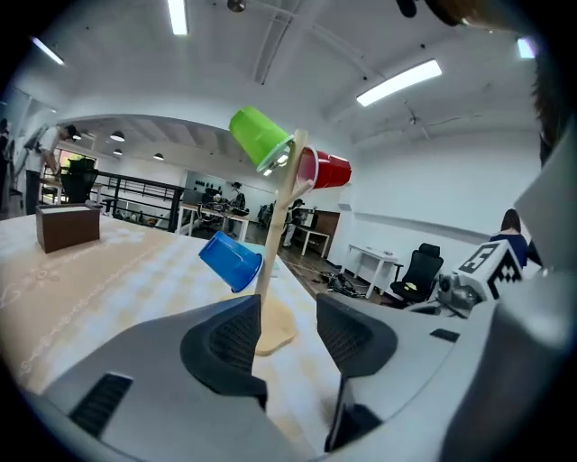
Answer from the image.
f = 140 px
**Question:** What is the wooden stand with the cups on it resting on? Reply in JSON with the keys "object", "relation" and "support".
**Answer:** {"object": "wooden stand", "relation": "on", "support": "table covered with a patterned cloth"}

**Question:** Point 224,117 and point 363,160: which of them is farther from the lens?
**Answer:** point 363,160

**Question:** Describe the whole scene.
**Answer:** A gripper with two dark ridged fingertips reaches toward a wooden stand with several colored cups hanging on it, set on a cloth-covered table with a brown box to the left. Behind it is a large, bright room with white walls, ceiling lights, desks, a black office chair and a few people.

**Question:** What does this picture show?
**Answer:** It shows a wide-angle view past a gripper's two fingers toward a wooden rack of colorful cups on a table in a workshop-like room.

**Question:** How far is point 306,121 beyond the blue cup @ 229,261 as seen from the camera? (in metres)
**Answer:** about 2.52 metres

